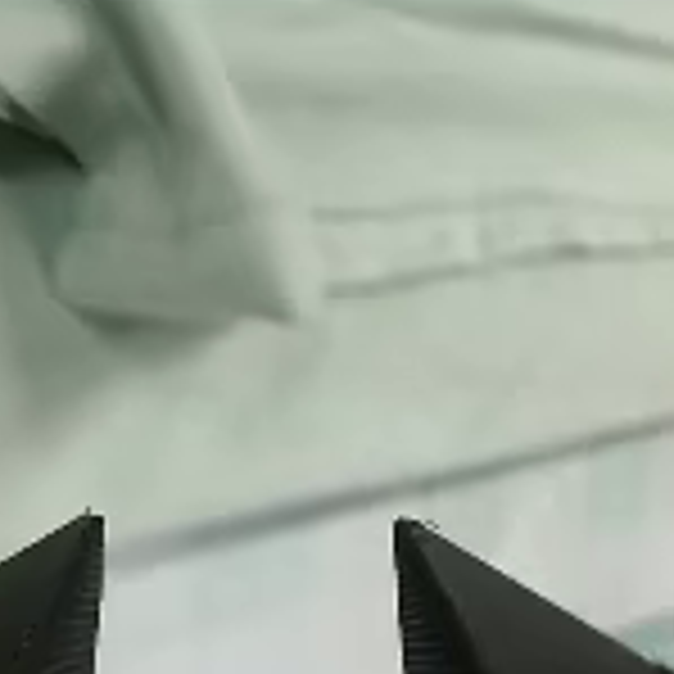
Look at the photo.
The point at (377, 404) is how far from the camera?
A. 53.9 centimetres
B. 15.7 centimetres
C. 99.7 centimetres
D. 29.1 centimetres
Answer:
D
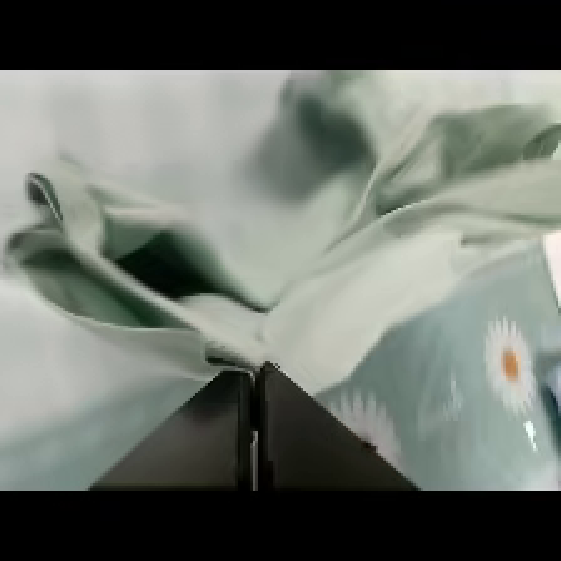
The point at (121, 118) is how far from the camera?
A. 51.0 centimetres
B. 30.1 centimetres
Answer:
A
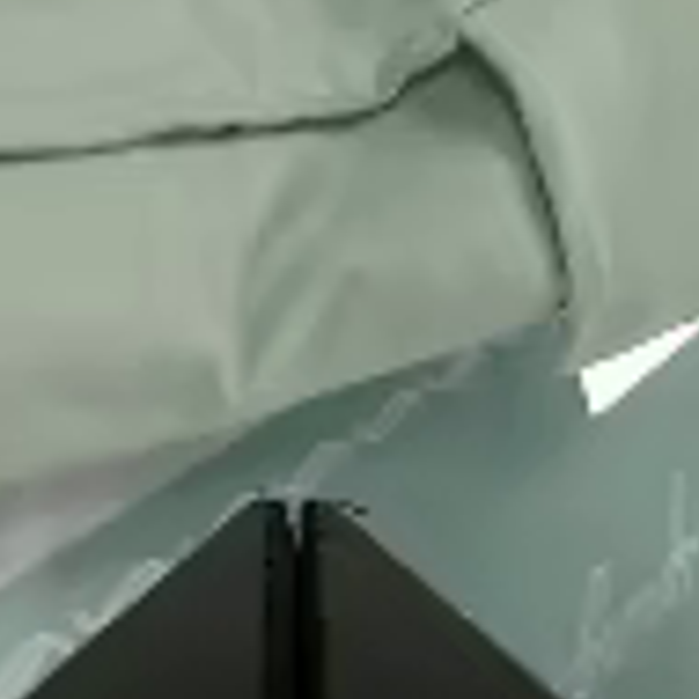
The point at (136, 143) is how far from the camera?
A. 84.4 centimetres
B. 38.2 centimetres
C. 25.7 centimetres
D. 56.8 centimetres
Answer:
B
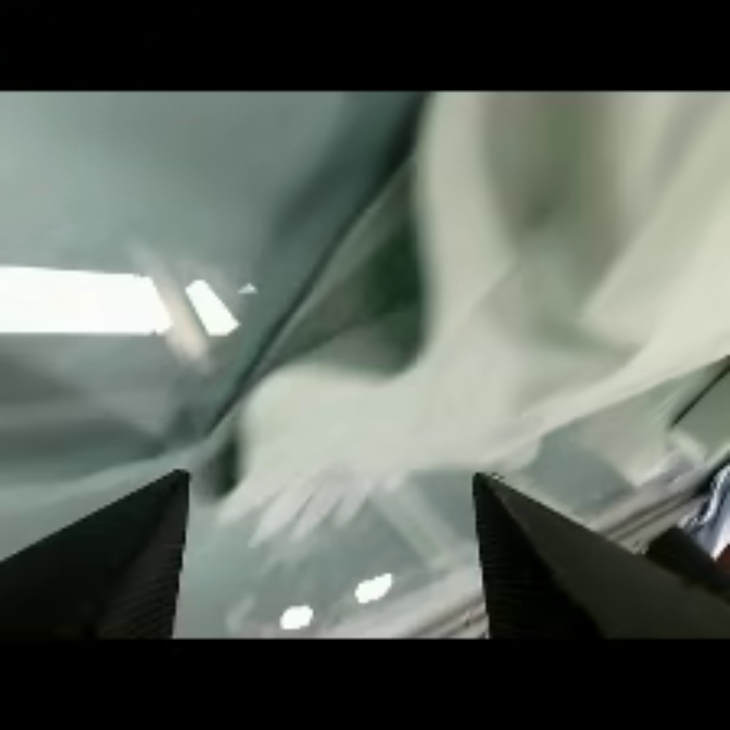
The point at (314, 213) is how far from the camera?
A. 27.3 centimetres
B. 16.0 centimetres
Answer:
B
